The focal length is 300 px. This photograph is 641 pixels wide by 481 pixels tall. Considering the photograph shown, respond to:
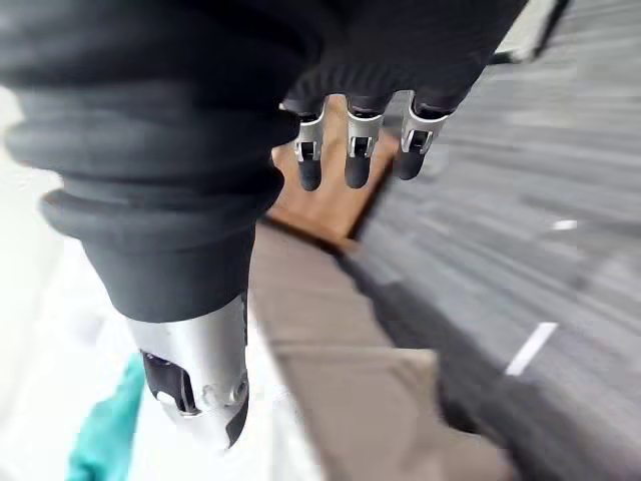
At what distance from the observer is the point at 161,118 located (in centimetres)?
4.9

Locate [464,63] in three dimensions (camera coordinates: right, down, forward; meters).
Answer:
(0.046, -0.057, 0.092)

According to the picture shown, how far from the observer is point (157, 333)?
6.7 centimetres

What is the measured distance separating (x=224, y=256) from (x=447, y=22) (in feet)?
0.264

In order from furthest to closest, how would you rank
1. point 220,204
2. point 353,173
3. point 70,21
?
1. point 353,173
2. point 220,204
3. point 70,21

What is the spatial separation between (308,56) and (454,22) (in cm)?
4.1

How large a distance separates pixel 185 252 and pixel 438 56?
0.288ft

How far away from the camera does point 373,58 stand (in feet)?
0.266

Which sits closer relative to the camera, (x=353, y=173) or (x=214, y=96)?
(x=214, y=96)

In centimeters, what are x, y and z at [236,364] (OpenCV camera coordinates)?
(-2.0, 3.0, 8.0)

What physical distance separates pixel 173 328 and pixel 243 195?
3.3cm

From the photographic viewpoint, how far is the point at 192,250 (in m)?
0.063

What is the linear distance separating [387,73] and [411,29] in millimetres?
12

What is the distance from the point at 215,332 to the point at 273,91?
0.174 feet

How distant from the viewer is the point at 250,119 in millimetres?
56

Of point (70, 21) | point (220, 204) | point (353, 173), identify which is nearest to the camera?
point (70, 21)

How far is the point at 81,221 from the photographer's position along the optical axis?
0.179 ft

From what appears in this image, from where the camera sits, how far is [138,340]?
0.071 m

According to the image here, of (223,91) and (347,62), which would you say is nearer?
(223,91)

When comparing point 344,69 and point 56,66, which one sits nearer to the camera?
point 56,66

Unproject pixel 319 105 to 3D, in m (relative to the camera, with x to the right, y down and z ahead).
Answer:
(0.003, -0.066, 0.136)

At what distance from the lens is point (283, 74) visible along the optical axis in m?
0.057

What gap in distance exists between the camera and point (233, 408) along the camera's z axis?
8.3 cm
